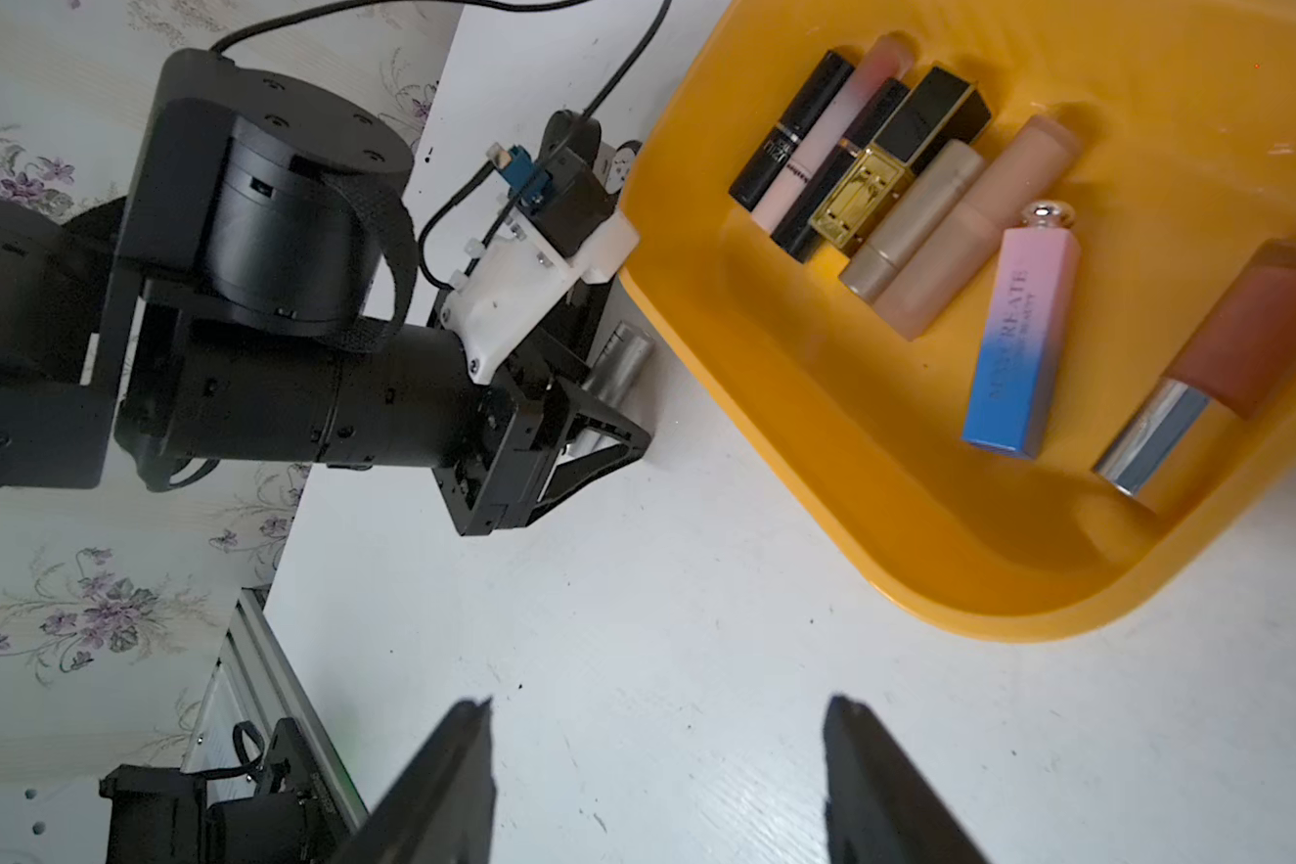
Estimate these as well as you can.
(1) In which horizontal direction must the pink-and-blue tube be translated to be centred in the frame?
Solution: Left.
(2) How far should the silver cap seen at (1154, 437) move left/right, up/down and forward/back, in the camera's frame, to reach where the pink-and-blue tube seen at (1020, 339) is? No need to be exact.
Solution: 2 centimetres to the left, 3 centimetres up, 3 centimetres forward.
